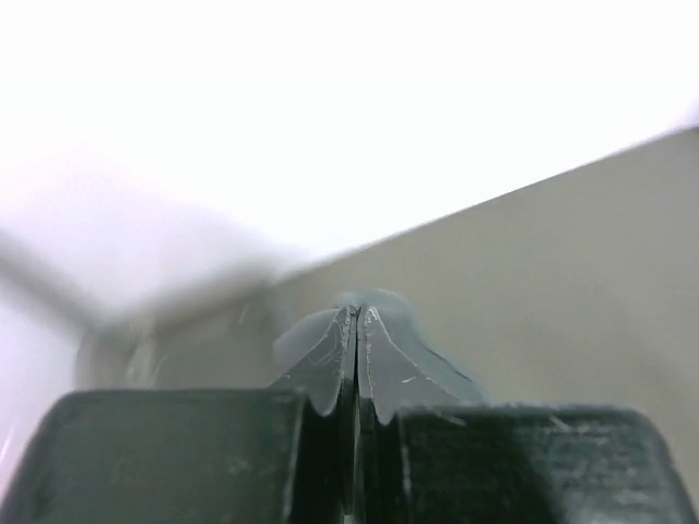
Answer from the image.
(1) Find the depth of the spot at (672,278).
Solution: roughly 26.2in
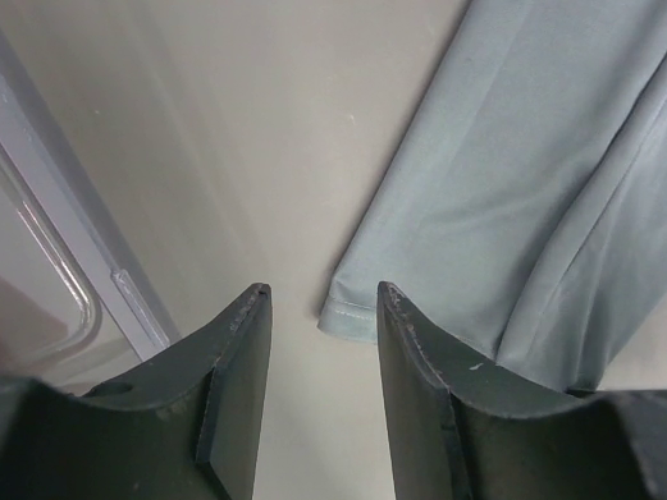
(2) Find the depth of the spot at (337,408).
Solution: roughly 13.0in
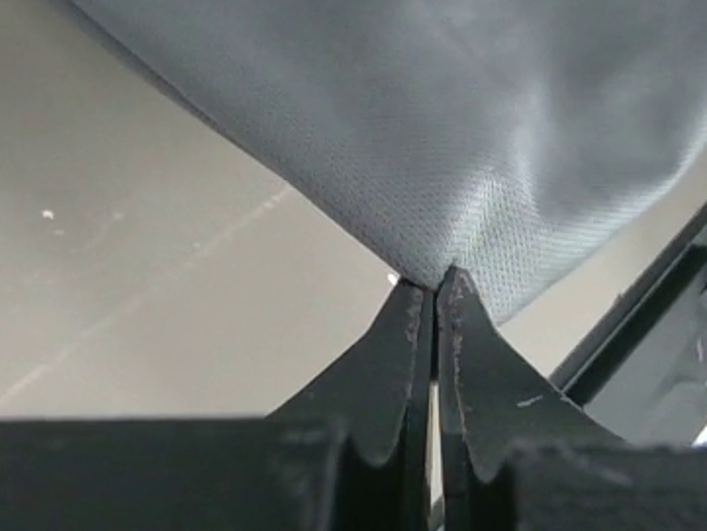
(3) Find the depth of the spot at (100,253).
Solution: roughly 9.9in
